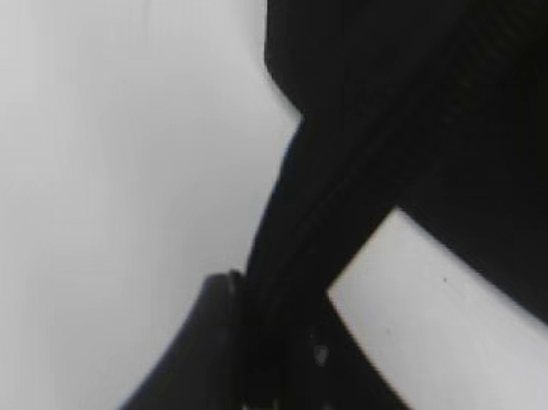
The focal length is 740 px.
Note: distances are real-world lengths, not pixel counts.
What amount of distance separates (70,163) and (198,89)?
0.207ft

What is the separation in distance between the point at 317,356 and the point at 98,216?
225 mm

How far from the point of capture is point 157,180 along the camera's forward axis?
0.302 m

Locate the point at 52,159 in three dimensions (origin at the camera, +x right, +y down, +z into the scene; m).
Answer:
(-0.095, -0.020, 0.314)

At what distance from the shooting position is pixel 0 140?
32.1 cm

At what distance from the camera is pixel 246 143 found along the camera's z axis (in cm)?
29.7

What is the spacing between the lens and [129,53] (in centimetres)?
31.6

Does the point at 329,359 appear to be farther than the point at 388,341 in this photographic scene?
No

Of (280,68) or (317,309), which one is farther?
(280,68)

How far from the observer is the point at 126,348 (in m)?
0.292

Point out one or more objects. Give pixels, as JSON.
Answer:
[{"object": "zipper", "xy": [286, 247]}]

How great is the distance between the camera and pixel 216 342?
96 mm

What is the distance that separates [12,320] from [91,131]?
83 mm

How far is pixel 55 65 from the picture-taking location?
1.058 ft

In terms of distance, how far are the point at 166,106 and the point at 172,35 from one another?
3.2 cm

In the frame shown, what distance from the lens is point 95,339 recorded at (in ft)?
0.970

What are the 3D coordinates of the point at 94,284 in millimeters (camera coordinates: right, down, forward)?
(-72, 32, 300)

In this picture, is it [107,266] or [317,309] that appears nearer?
[317,309]
